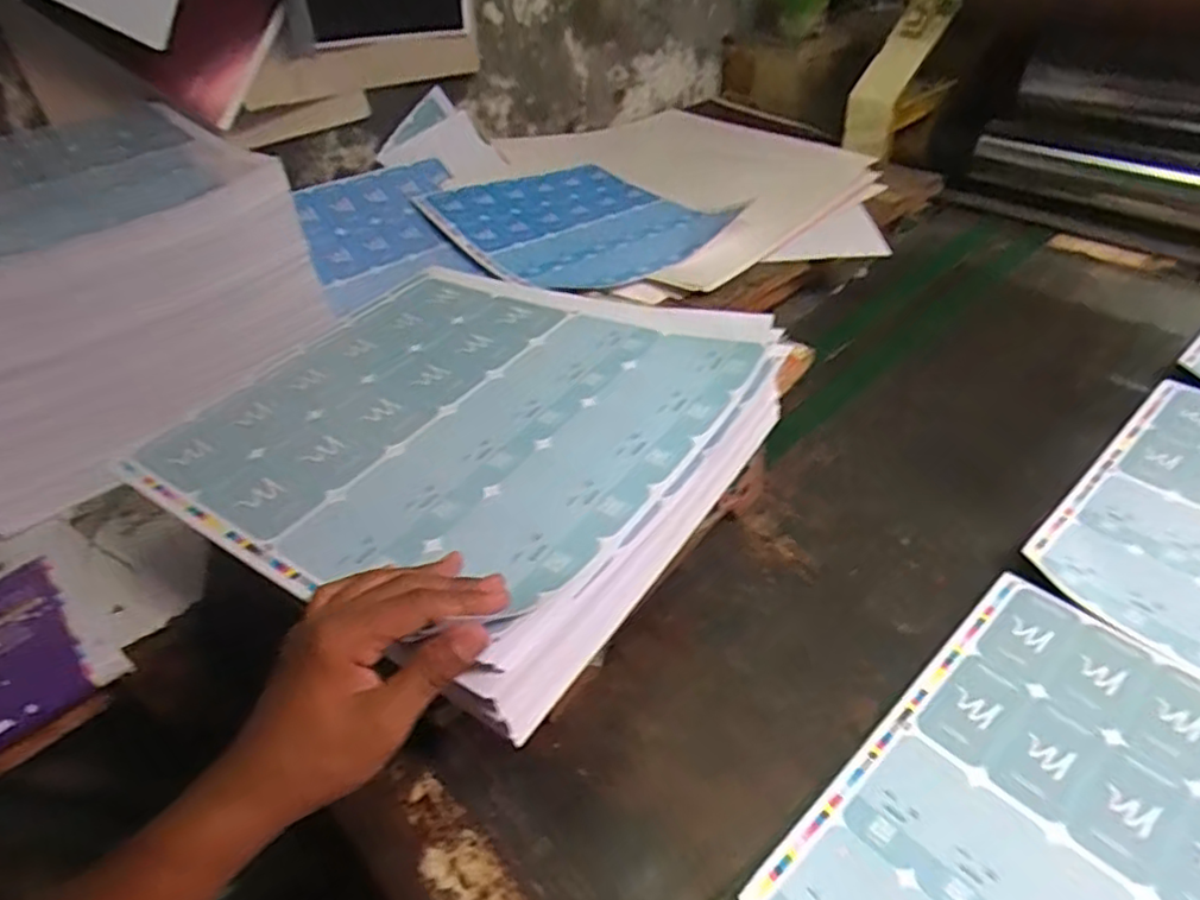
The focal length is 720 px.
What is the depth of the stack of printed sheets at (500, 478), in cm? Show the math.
Edge pixels: (129, 455), (531, 736)
Real span ≈ 39.2 cm
Apparent span = √((531 - 129)² + (736 - 455)²) = 490 px
Depth = focal length · real span / apparent span = 720 · 39.2 / 490 = 57.6 cm
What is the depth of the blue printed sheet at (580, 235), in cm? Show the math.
Edge pixels: (463, 252), (746, 205)
Real span ≈ 42.3 cm
Apparent span = √((746 - 463)² + (252 - 205)²) = 287 px
Depth = focal length · real span / apparent span = 720 · 42.3 / 287 = 106.1 cm
